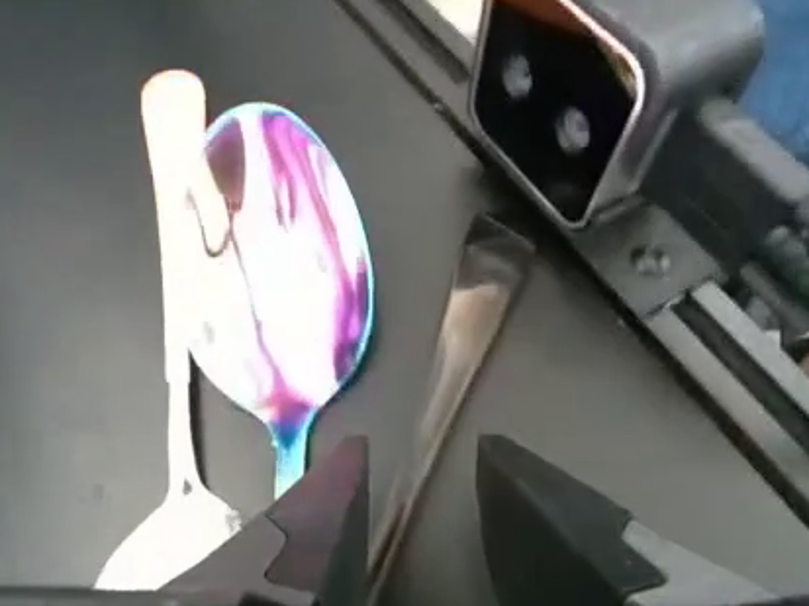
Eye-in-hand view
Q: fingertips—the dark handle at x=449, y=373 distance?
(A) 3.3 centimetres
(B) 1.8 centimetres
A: A
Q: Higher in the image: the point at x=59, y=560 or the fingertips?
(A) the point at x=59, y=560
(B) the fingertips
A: B
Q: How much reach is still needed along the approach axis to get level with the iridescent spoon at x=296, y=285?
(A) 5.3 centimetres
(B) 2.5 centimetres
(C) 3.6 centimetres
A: C
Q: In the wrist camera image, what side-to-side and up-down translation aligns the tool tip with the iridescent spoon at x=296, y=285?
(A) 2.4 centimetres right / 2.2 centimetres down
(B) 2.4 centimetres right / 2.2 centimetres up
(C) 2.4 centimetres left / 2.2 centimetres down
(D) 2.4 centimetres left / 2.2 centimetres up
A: D
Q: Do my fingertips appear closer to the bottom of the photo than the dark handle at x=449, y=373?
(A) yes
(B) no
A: A
